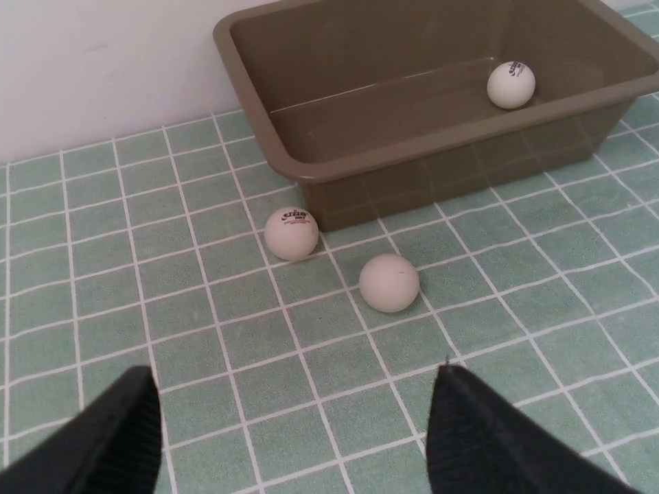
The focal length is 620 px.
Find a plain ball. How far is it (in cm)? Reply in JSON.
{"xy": [389, 275], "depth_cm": 40.4}
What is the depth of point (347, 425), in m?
0.374
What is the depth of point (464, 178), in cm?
46.9
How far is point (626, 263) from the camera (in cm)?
44.0
